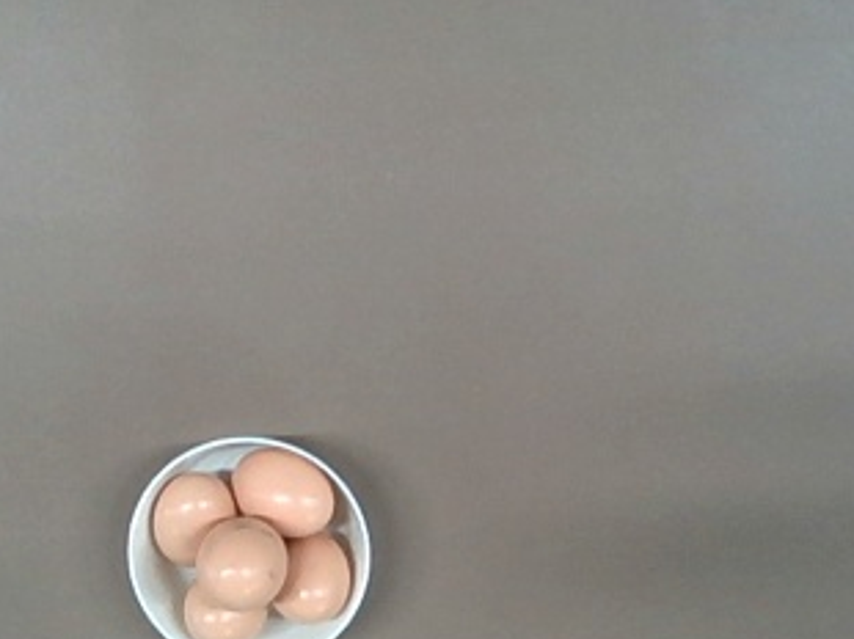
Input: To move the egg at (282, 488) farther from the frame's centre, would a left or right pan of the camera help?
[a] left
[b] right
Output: b
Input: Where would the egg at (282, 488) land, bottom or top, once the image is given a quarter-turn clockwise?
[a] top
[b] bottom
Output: a
